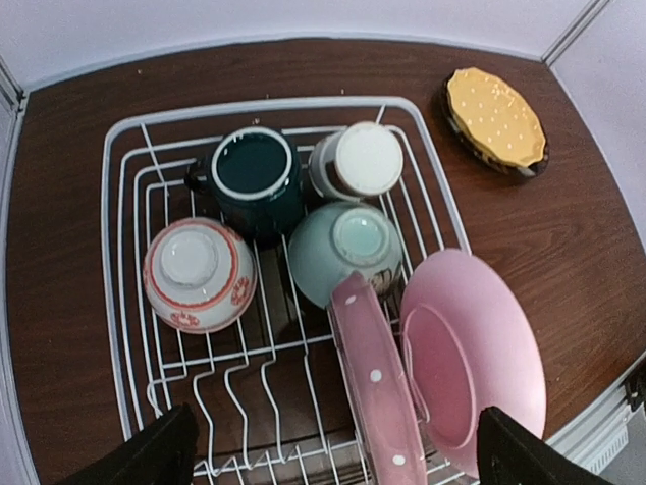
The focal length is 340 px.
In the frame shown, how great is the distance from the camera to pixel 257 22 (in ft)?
1.564

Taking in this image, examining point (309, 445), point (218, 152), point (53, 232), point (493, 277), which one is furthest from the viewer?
point (53, 232)

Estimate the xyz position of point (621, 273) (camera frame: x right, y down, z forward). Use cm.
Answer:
(56.5, 5.4, 47.9)

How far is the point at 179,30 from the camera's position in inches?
17.36

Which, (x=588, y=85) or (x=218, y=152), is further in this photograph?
(x=588, y=85)

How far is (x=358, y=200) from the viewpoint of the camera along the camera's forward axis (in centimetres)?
33.1

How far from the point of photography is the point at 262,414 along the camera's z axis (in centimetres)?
31.0

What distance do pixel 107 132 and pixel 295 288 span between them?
32.8 centimetres

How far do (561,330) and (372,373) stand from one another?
1.351ft

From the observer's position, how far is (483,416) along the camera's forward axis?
3.42 inches

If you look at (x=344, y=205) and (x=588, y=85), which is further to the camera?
(x=588, y=85)

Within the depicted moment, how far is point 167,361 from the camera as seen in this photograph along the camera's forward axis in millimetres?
310

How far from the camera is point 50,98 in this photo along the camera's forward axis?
0.386 m

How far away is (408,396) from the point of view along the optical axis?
154 millimetres

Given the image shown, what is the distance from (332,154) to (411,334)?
0.173 meters

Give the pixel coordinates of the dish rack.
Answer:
(263,103)

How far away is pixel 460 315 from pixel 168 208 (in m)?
0.320

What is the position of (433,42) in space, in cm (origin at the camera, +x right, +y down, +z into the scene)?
(21.4, -39.5, 57.3)
